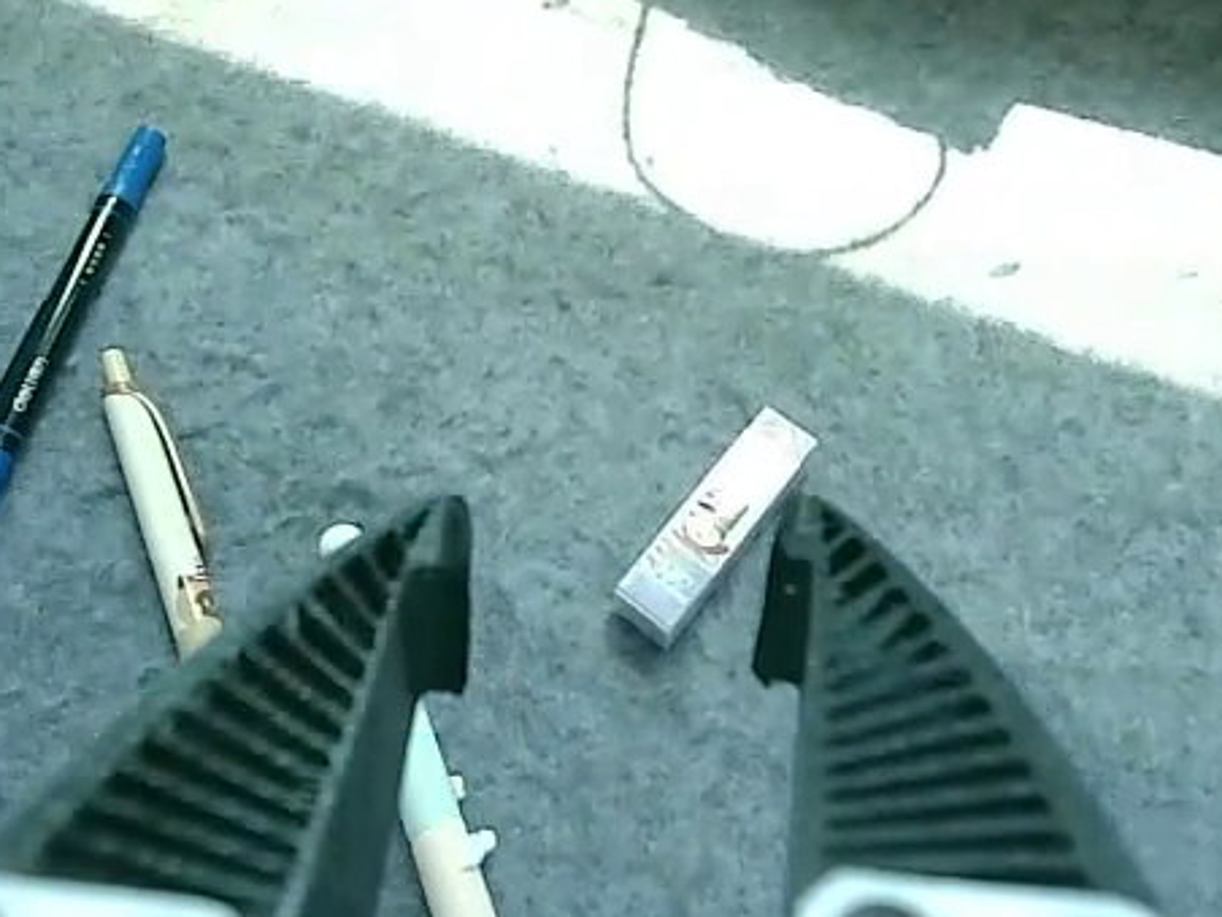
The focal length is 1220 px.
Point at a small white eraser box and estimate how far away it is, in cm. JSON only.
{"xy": [712, 523], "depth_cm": 27.8}
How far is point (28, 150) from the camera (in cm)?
34.9
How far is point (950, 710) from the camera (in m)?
0.095
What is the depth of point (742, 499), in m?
0.281
